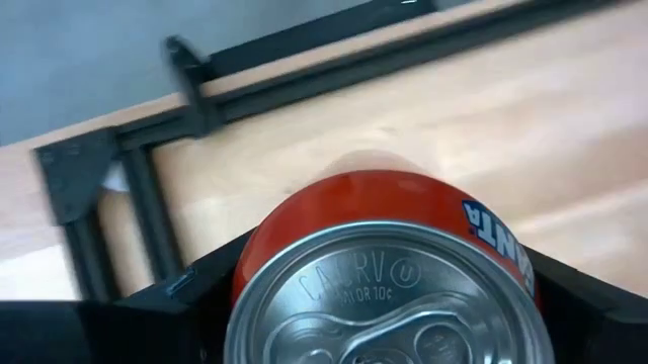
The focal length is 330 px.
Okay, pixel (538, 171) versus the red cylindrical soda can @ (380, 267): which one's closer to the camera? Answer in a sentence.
Comparing pixel (538, 171) with the red cylindrical soda can @ (380, 267), the nearer to the camera is the red cylindrical soda can @ (380, 267).
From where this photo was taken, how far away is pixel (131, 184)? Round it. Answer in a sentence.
The picture puts pixel (131, 184) at a depth of 0.24 metres.
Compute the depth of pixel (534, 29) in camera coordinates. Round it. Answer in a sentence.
Relative to the camera, pixel (534, 29) sits at a depth of 0.25 metres.
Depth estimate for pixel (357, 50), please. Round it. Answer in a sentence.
Looking through the camera, pixel (357, 50) is about 0.25 metres away.
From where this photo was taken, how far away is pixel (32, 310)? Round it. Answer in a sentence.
The estimated depth of pixel (32, 310) from the camera is 0.04 metres.
